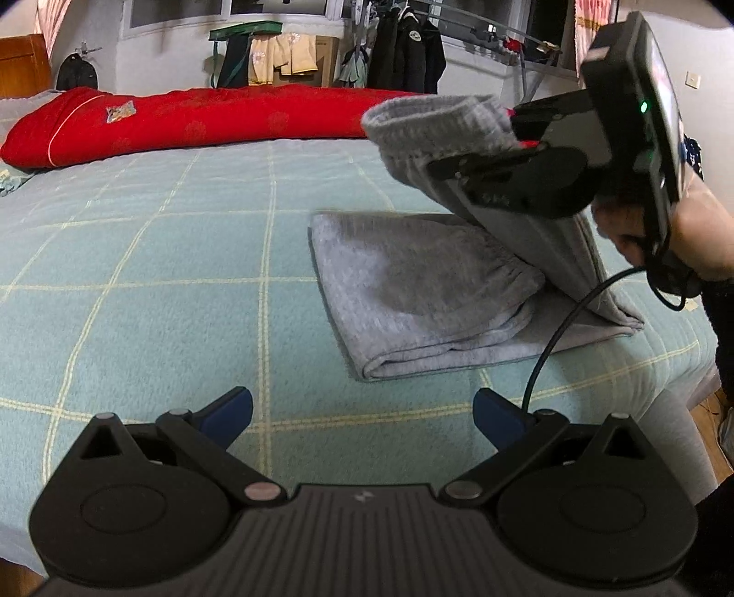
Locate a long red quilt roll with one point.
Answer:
(197, 120)

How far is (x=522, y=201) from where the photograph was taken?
0.143 metres

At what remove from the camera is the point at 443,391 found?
22.6cm

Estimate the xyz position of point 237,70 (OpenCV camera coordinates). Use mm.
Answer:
(-671, -1276, 1405)

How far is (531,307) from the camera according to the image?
284 mm

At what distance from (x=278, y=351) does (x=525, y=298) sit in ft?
0.686

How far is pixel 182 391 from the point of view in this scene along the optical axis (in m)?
0.197

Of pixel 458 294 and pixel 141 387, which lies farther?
pixel 458 294

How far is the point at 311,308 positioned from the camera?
27.3cm

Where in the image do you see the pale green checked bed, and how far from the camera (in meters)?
(160, 256), 0.305 meters

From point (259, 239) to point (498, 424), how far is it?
0.307 metres

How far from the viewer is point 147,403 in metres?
0.185

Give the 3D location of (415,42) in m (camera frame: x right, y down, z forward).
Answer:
(0.260, -1.322, 1.297)

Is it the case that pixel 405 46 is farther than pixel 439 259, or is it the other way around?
pixel 405 46

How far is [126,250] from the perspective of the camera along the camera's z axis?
30.7 cm

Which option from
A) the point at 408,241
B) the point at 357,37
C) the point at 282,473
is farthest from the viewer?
the point at 357,37

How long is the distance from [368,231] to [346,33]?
242.4 centimetres

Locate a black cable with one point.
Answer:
[559, 330]

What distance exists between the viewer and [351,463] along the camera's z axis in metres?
0.180

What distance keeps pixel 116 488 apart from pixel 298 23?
2.710 meters
